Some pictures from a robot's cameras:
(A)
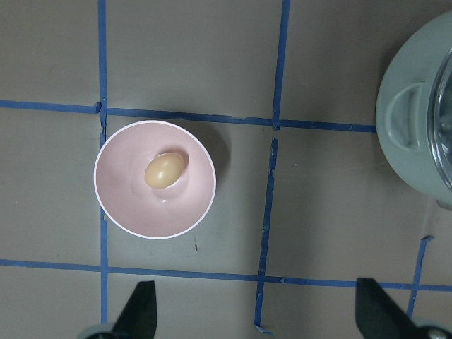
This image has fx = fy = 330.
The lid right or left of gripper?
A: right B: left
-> A
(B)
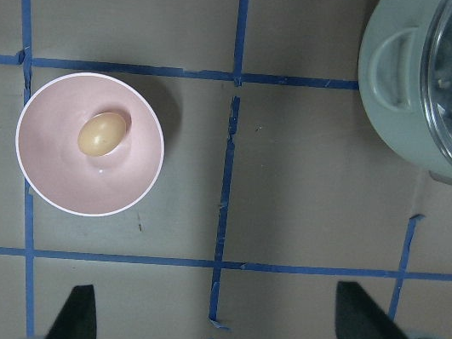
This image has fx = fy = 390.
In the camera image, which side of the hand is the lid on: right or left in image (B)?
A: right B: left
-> A
